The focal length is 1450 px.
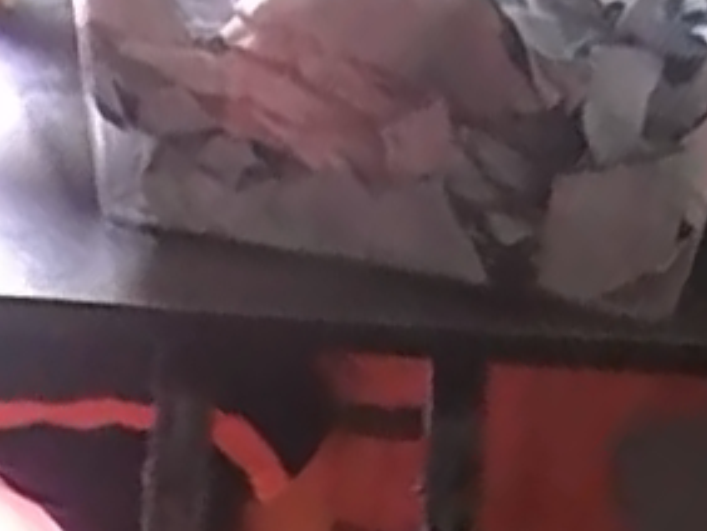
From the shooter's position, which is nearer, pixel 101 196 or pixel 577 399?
pixel 101 196

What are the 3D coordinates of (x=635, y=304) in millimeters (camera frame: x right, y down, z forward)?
(117, 16, 605)

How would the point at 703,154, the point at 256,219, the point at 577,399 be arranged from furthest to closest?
1. the point at 577,399
2. the point at 256,219
3. the point at 703,154

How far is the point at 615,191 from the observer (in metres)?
0.580

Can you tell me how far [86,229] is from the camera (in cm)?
64.5

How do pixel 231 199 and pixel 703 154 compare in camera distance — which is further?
pixel 231 199

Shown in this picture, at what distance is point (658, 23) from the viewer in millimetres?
577

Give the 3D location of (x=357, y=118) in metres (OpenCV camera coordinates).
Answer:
(0.001, -0.060, 0.590)

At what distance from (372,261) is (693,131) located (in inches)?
5.56

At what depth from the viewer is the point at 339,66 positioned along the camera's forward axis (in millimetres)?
584

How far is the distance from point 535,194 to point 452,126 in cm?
4.4

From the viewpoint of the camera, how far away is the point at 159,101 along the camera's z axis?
60.0 cm

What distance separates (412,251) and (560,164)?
7.2 cm

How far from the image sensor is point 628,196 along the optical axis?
582 mm

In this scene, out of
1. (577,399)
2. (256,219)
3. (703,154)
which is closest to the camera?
(703,154)

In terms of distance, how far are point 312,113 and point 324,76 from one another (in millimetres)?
18

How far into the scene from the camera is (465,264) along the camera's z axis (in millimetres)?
603

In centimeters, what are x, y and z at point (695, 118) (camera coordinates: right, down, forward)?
(13.6, -5.8, 57.7)

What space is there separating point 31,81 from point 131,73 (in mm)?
298

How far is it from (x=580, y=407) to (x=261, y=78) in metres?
0.853

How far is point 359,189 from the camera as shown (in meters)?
0.604

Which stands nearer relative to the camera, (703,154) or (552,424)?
(703,154)

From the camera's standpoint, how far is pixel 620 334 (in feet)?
1.955
